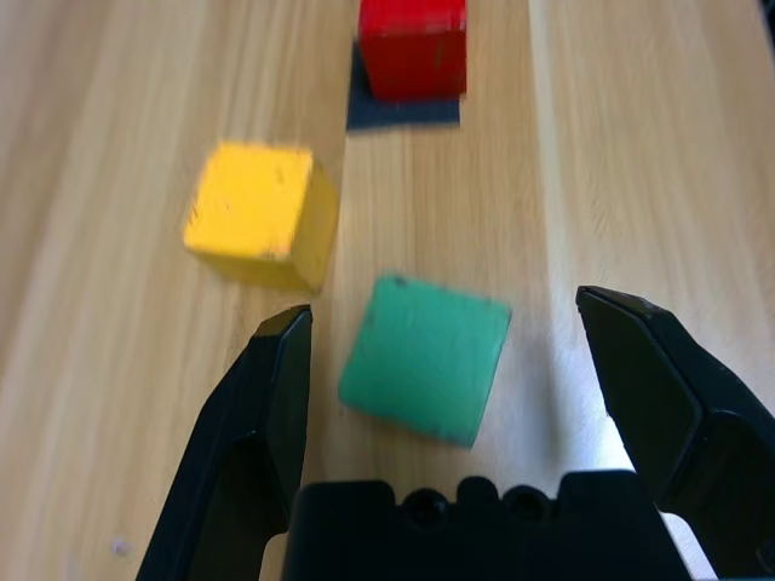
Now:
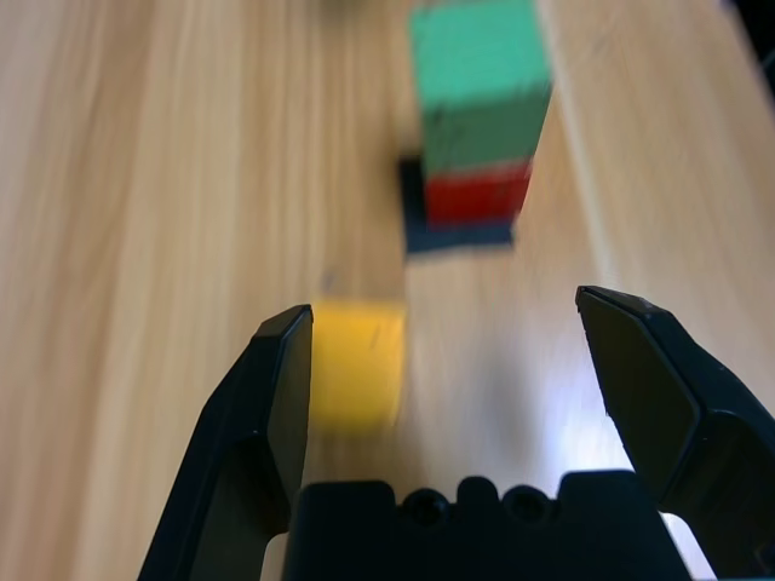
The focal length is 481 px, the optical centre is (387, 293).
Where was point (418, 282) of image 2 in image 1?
[355, 154]
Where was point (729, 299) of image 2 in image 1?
[674, 189]
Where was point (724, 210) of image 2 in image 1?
[685, 101]
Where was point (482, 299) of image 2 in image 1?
[416, 175]
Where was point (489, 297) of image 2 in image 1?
[424, 173]
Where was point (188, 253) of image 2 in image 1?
[137, 117]
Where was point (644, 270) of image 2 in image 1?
[589, 156]
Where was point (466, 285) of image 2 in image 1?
[403, 160]
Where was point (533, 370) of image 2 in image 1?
[456, 246]
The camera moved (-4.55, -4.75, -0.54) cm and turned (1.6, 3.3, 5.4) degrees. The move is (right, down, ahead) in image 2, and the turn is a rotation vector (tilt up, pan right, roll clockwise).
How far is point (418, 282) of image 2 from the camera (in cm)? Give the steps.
Same point in image 1: (355, 154)
Lens distortion: small
With the camera's turn undone = (355, 154) rotated by (-1.6, -3.3, -5.4) degrees = (315, 173)
Parallax in y = 173 - 282 = -109 px
Pixels from centre = 173 - 293 = -120 px
Depth = (focal length · move down - pixels from centre · move ahead) / parallax = (481 · (-4.75) - (-120) · (-0.54)) / (-109) = (-2284.75 - 64.8) / (-109) = -2349.55 / (-109) = 21.6 cm
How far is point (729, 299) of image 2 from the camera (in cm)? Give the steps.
Same point in image 1: (674, 189)
Lens distortion: small
With the camera's turn undone = (674, 189) rotated by (-1.6, -3.3, -5.4) degrees = (626, 182)
Parallax in y = 182 - 299 = -117 px
Pixels from centre = 182 - 293 = -111 px
Depth = (focal length · move down - pixels from centre · move ahead) / parallax = (481 · (-4.75) - (-111) · (-0.54)) / (-117) = (-2284.75 - 59.94) / (-117) = -2344.69 / (-117) = 20.0 cm
